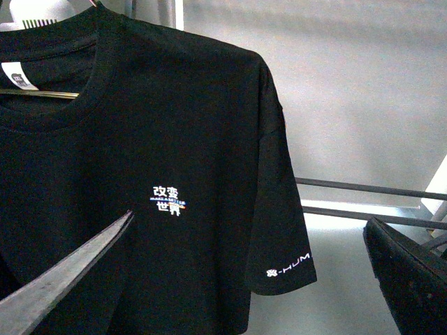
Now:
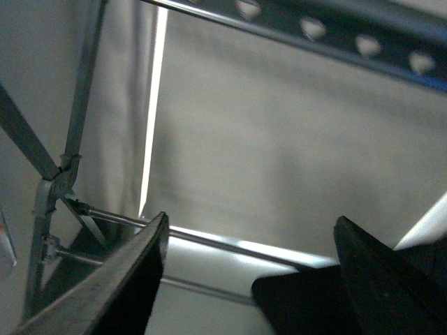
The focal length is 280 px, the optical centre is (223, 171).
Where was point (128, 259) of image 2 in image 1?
on the gripper
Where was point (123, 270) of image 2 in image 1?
on the gripper
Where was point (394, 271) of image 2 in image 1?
on the gripper
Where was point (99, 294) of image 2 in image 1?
on the gripper
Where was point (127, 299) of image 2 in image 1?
on the gripper
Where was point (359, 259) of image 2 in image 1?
on the gripper
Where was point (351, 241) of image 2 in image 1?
on the gripper
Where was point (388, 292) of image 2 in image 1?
on the gripper
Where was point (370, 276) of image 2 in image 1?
on the gripper
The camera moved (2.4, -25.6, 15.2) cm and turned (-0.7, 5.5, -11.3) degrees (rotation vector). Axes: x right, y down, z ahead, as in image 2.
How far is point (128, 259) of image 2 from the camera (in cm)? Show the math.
Match in image 1: it moves with the camera, so can't triangulate
Estimated depth ~ 7.3 cm
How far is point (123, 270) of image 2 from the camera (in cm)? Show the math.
Match in image 1: it moves with the camera, so can't triangulate
Estimated depth ~ 6.9 cm
